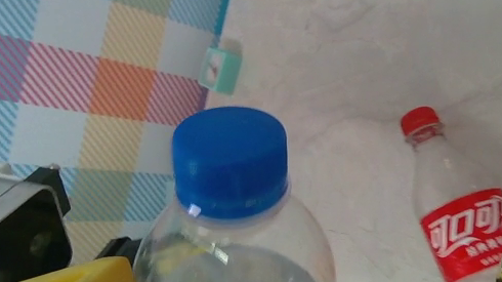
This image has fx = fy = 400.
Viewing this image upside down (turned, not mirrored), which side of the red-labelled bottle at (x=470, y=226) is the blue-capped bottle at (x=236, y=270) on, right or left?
right
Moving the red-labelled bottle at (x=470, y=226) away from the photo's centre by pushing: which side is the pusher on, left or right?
left
